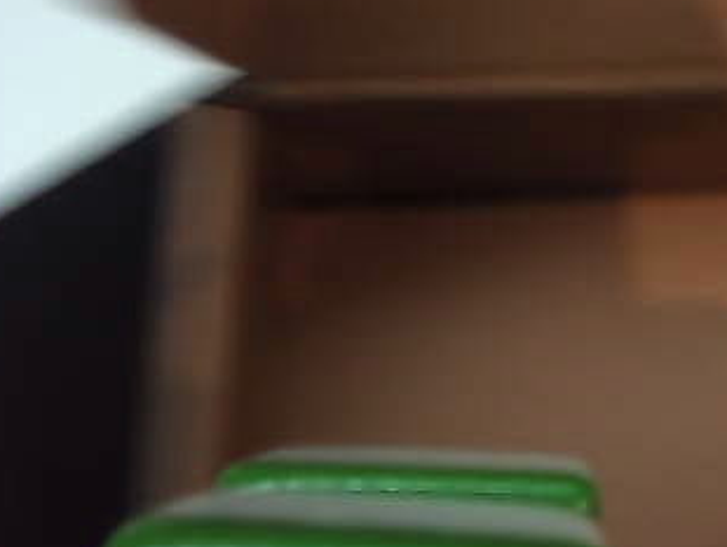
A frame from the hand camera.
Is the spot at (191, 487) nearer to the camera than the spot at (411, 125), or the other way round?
The spot at (191, 487).
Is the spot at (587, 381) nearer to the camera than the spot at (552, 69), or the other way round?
The spot at (552, 69).
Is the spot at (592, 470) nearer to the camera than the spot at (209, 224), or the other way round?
The spot at (209, 224).
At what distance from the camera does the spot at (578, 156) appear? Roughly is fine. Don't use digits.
Two hundred seventeen millimetres.
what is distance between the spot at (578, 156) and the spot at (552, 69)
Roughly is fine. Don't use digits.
Thirty-seven millimetres.
